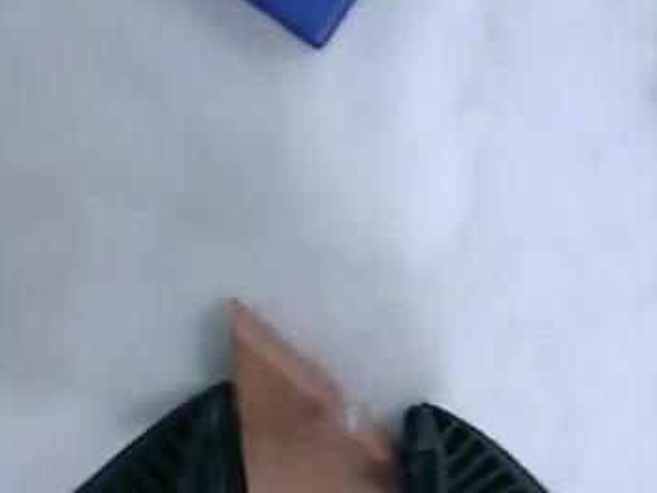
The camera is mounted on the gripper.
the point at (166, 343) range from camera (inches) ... 4.8
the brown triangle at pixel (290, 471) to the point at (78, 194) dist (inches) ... 2.0
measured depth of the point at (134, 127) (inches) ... 4.4
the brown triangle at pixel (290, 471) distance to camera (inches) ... 4.9
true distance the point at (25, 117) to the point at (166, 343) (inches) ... 1.4
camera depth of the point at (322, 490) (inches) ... 4.9
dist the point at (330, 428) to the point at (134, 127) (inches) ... 2.0
